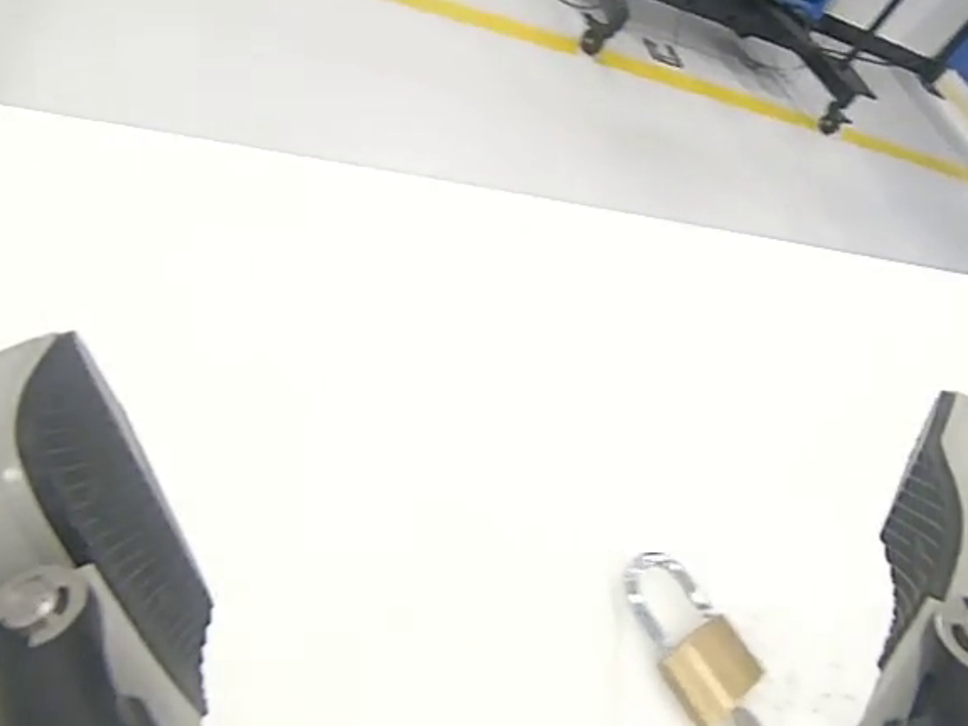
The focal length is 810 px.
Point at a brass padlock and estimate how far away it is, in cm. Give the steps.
Position in the image: (712, 669)
Edge pixels: (664, 678), (733, 626)
Size in pixels = √((733 − 664)² + (678 − 626)²) = 86 px
True size ≈ 4.0 cm
Depth = focal length × true size ÷ size in pixels = 810 × 4.0 ÷ 86 = 37.7 cm
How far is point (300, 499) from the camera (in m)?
0.325
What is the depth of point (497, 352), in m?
0.421
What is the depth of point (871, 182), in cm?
264.3
